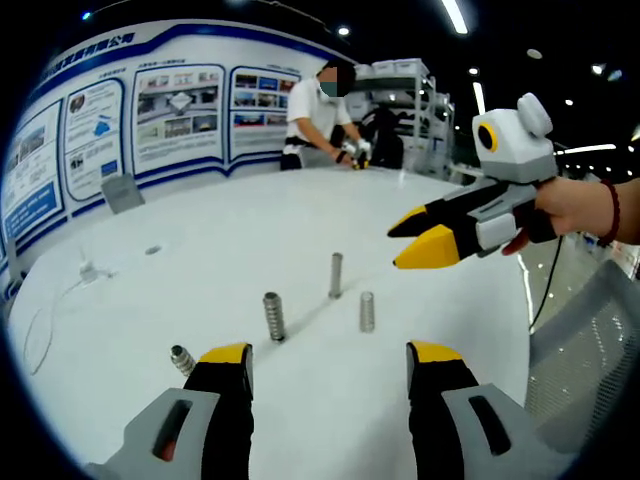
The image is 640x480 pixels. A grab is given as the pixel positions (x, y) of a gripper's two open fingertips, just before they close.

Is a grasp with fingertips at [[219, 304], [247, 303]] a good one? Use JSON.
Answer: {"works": false, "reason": "misses"}

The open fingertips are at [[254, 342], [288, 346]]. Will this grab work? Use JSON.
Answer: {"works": false, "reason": "misses"}

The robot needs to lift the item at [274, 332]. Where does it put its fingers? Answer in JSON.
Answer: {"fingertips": [[248, 316], [303, 323]]}

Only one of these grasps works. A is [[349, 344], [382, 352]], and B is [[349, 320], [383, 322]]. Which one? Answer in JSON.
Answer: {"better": "B", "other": "misses"}

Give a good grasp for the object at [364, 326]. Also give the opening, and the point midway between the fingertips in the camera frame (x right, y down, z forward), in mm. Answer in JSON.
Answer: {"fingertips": [[352, 308], [380, 315]], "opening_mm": 33, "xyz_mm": [46, 76, 230]}

